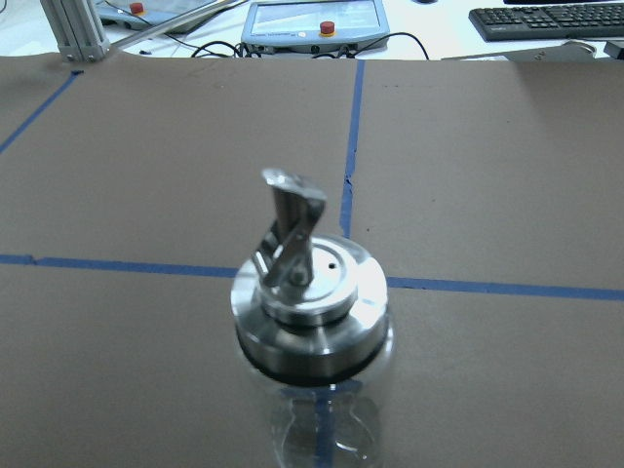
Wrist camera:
Can you tell how far the point at (366,69) is from the camera, in millimeters?
621 mm

Is the separation between the point at (223,131) and the camera under 900 mm?
Yep

Looking from the camera, how much further away is the point at (468,66) than the point at (609,376), in millimeters?
322 mm

Depth estimate for the point at (520,112), please. Answer in millimeters.
528 mm

